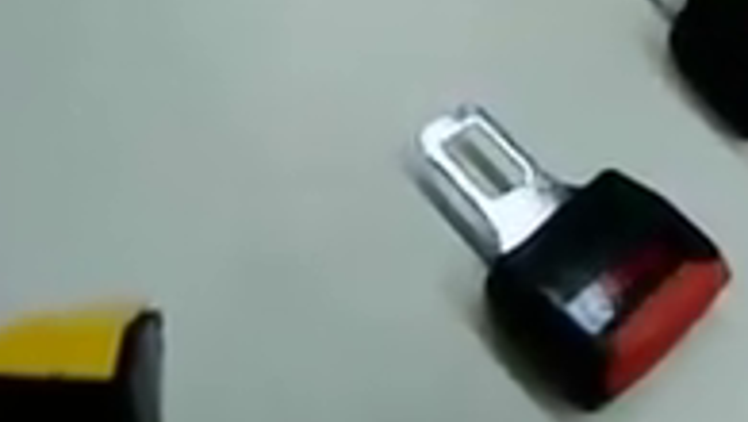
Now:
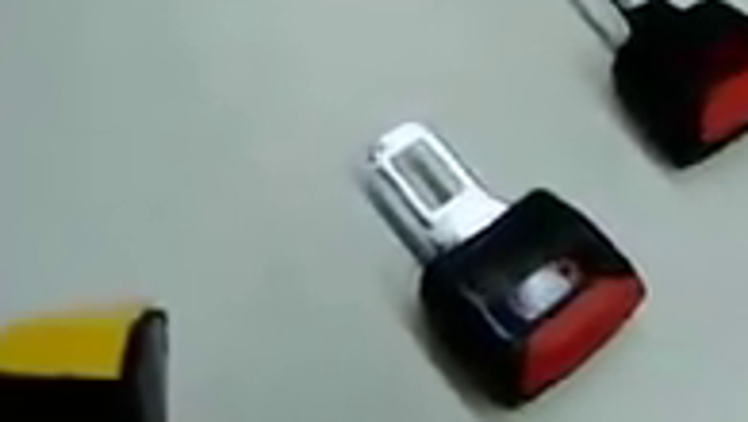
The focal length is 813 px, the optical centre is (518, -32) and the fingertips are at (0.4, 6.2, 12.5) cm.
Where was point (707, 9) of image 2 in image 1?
out of view
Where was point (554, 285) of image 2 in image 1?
[635, 275]
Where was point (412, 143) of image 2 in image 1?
[464, 129]
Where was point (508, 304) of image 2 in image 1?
[587, 299]
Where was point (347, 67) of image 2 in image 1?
[382, 51]
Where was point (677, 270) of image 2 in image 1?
out of view
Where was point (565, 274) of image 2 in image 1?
[647, 261]
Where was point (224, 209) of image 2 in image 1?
[258, 208]
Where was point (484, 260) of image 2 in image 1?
[557, 252]
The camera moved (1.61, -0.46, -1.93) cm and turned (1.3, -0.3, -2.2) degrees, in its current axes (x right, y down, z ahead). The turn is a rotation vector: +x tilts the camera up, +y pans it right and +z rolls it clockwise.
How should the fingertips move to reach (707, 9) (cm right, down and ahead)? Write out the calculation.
Same point in image 1: out of view, so can't triangulate
Estimated depth: about 27.3 cm
Right of the camera: about 6.5 cm
Down from the camera: about 1.4 cm
From the fingertips = (right, down, depth) - fingertips = (6.5, 1.4, 27.3) - (0.4, 6.2, 12.5) = (6.1, -4.8, 14.8) cm
Would the fingertips close on that exact spot? no
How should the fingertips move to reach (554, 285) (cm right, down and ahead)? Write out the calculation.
Same point in image 1: (635, 275)
Lens distortion: noticeable, but triangulation still works here
Corrected for the turn = (635, 275) rotated by (-1.3, 0.3, 2.2) degrees = (628, 301)
Shift in x = 628 - 554 = 74 px
Pixels from centre = 628 - 518 = 110 px
Depth = (focal length * move right - pixels from centre * move ahead) / shift = (813 * 1.61 - 110 * (-1.93)) / 74 = (1308.93 - (-212.3)) / 74 = 1521.23 / 74 = 20.6 cm
Right of the camera: about 1.0 cm
Down from the camera: about 8.5 cm
From the fingertips = (right, down, depth) - fingertips = (1.0, 8.5, 20.6) - (0.4, 6.2, 12.5) = (0.6, 2.3, 8.1) cm
Would the fingertips close on that exact spot? no
